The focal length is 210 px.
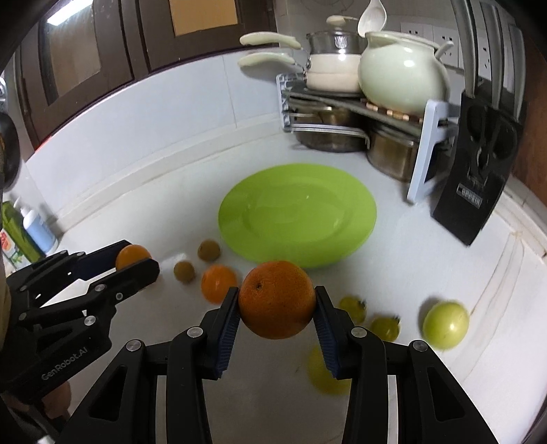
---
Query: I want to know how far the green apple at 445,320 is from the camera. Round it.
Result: around 5 inches
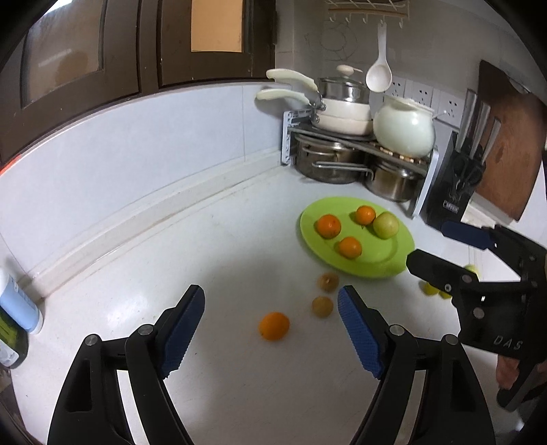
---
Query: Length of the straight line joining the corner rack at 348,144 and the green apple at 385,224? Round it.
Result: around 8 inches
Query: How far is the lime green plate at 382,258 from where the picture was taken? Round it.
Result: around 13 inches
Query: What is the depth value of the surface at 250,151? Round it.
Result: around 20 inches
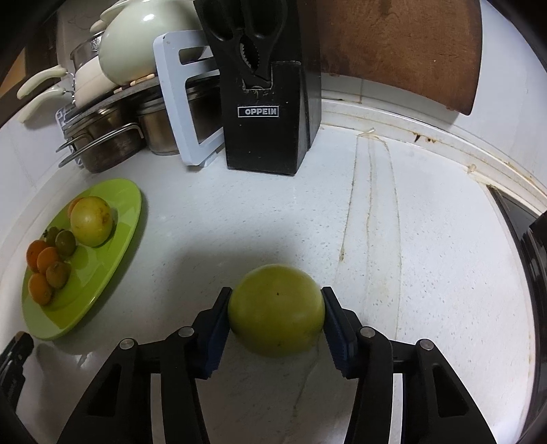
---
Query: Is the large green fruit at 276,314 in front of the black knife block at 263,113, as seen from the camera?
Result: yes
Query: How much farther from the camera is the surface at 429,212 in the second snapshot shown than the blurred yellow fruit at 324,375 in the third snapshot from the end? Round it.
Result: 11 inches
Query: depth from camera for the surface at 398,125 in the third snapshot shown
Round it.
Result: around 11 inches
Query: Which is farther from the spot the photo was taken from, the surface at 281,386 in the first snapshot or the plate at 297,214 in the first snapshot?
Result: the plate at 297,214 in the first snapshot
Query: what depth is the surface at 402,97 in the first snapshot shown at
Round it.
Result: around 9 inches
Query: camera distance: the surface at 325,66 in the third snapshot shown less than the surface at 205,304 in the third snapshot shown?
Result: no
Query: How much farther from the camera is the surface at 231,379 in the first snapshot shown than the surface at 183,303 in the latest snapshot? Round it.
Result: 1 inch
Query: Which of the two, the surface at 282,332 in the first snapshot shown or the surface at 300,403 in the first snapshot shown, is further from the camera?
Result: the surface at 300,403 in the first snapshot shown
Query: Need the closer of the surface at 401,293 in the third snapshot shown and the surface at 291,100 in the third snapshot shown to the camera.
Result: the surface at 401,293 in the third snapshot shown
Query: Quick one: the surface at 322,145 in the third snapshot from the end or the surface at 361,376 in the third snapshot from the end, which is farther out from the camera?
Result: the surface at 322,145 in the third snapshot from the end
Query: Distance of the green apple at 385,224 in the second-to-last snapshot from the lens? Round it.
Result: around 13 inches
